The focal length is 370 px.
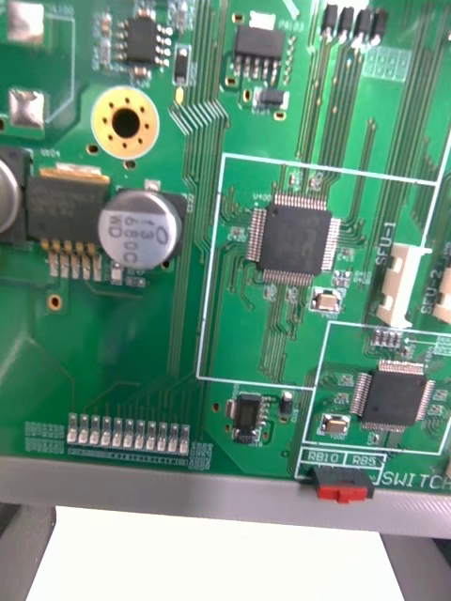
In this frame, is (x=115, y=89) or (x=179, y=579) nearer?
(x=115, y=89)

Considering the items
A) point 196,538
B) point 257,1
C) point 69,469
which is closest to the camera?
point 257,1

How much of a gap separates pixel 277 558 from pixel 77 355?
268mm

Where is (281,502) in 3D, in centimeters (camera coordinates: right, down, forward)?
(1.2, 3.9, 7.1)

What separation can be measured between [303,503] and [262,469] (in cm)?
1.2

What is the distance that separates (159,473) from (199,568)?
0.247 m

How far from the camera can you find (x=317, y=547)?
0.257 meters

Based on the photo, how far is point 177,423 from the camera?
0.216 ft

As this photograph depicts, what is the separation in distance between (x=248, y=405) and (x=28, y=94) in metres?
0.059

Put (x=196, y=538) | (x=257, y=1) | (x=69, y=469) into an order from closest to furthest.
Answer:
(x=257, y=1) → (x=69, y=469) → (x=196, y=538)

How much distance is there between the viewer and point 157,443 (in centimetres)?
6.7

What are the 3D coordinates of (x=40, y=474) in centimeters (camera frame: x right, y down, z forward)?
(-3.4, 3.3, 6.9)

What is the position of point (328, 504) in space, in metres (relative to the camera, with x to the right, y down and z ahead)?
(0.021, 0.040, 0.072)

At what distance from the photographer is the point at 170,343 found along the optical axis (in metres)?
0.062

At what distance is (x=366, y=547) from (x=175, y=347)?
11.18 inches

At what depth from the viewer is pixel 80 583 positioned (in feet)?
0.864

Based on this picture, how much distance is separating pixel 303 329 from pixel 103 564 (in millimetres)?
285

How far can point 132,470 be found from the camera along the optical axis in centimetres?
6.9

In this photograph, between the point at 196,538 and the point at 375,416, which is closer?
the point at 375,416

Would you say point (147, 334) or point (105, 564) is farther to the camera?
point (105, 564)

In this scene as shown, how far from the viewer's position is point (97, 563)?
0.258 metres

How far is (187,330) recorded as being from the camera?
6.1 cm

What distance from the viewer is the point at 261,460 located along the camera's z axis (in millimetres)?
68
